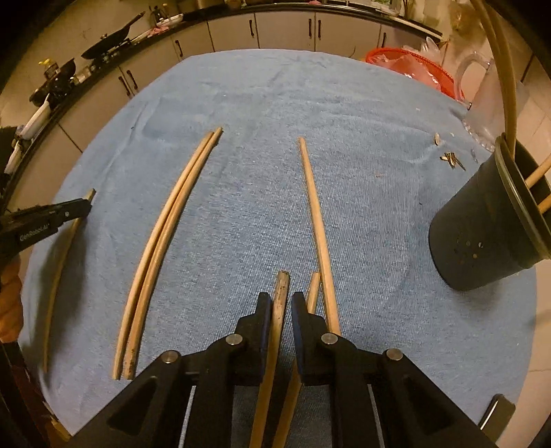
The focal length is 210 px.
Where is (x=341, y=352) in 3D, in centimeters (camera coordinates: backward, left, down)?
(-7.0, -2.4, 4.1)

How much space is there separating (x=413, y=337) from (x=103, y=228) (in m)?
0.28

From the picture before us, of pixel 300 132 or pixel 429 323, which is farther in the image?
pixel 300 132

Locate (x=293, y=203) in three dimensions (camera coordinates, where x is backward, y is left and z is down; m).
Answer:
(-0.150, -0.011, -0.028)

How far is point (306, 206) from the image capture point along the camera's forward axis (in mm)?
149

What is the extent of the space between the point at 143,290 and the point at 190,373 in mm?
92

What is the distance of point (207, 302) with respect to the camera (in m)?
0.13

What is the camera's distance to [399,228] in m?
0.14

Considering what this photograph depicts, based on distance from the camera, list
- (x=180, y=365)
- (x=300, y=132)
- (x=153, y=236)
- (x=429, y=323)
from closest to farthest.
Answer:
(x=180, y=365) < (x=429, y=323) < (x=153, y=236) < (x=300, y=132)

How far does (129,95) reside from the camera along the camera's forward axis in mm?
641

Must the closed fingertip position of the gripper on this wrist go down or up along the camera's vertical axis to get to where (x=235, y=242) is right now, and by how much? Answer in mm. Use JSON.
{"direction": "up", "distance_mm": 37}

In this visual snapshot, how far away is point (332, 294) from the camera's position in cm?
12.2

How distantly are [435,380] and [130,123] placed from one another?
45.1cm

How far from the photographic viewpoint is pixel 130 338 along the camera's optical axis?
0.12 m

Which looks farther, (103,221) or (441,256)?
(103,221)

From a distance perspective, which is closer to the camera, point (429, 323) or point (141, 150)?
point (429, 323)

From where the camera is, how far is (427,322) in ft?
0.37

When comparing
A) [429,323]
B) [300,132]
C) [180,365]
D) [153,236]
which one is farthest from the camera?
[300,132]

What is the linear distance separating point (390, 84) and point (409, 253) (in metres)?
0.28

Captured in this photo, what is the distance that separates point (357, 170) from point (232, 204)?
0.343 ft

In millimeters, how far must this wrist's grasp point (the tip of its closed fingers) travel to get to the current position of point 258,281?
19

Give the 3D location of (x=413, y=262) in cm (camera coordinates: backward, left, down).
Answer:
(-12.9, -9.6, 1.4)

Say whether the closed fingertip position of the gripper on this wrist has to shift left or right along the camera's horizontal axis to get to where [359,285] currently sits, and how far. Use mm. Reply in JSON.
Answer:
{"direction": "right", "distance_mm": 50}

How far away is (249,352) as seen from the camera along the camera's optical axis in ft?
0.24

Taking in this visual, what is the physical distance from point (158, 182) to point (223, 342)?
0.524ft

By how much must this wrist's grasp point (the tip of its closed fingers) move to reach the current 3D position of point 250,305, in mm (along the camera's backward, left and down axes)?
(3, 18, 2)

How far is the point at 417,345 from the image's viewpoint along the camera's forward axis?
10.8 centimetres
